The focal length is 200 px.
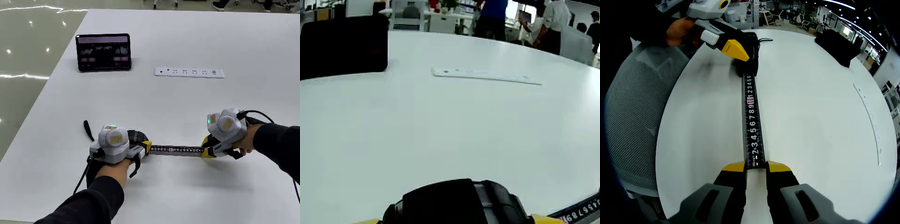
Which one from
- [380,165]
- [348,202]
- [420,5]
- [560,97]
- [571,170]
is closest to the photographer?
[348,202]

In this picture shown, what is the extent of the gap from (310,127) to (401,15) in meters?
2.856

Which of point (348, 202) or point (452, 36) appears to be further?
point (452, 36)

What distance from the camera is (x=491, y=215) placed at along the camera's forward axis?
71mm

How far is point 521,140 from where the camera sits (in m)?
0.264

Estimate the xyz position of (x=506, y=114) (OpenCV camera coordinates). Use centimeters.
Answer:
(9.4, 0.4, 32.1)

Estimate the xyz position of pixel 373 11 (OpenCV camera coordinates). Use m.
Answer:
(-2.144, -2.803, 4.646)

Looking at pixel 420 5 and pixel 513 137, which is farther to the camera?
pixel 420 5

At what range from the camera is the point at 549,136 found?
0.931 ft

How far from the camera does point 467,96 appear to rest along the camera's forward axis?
0.359 metres

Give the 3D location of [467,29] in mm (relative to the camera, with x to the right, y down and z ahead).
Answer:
(287, -1434, 3203)

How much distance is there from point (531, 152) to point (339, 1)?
6.415 m

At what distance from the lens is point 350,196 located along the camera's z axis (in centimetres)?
15.4

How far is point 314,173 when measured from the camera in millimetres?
165

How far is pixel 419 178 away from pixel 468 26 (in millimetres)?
3411

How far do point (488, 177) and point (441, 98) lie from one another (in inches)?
7.00

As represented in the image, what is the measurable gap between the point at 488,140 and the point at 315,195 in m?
0.218

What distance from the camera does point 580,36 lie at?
1.322 metres

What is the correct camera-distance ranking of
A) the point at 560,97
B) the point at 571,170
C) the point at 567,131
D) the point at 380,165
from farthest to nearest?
the point at 560,97 → the point at 567,131 → the point at 571,170 → the point at 380,165

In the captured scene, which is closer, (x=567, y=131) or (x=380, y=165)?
(x=380, y=165)

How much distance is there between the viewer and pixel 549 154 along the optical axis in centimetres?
24.4

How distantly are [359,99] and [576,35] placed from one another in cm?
168.2

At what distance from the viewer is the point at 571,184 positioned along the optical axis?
19.7 centimetres
